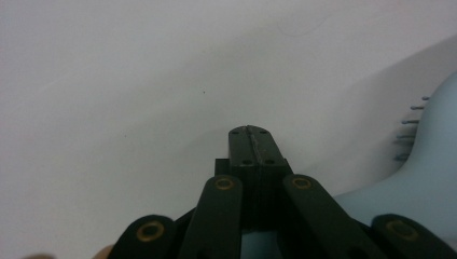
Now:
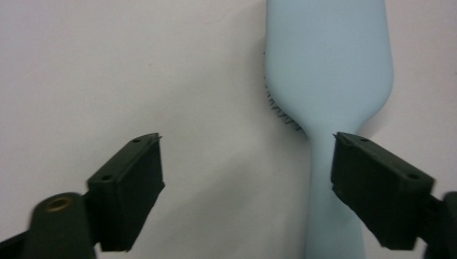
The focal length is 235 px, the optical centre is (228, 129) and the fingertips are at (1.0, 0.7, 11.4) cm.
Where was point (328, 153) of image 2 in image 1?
out of view
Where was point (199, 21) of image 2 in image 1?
[280, 31]
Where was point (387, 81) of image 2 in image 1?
out of view
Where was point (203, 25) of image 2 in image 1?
[284, 39]
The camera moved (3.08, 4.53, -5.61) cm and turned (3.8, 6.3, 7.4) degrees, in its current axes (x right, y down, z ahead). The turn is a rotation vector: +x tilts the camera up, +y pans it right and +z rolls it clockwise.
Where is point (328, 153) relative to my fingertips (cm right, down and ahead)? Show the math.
In image 1: out of view, so can't triangulate
Depth ≈ 12.1 cm
Right of the camera = (x - centre x) * depth / focal length = (328 - 228) * 12.1 / 235 = 5.1 cm
Down from the camera = (y - centre y) * depth / focal length = (153 - 129) * 12.1 / 235 = 1.2 cm
From the fingertips = (right, down, depth) - fingertips = (5.1, 1.2, 12.1) - (1.0, 0.7, 11.4) = (4.1, 0.5, 0.7) cm
If I closed now, would that point be between the fingertips? maybe
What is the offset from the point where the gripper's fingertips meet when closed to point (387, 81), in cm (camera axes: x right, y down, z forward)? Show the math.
In image 1: out of view, so can't triangulate
Depth ≈ 13.5 cm
Right of the camera = (x - centre x) * depth / focal length = (387 - 228) * 13.5 / 235 = 9.1 cm
Down from the camera = (y - centre y) * depth / focal length = (81 - 129) * 13.5 / 235 = -2.8 cm
From the fingertips = (right, down, depth) - fingertips = (9.1, -2.8, 13.5) - (1.0, 0.7, 11.4) = (8.1, -3.5, 2.1) cm
If I closed now, would that point be between the fingertips? no
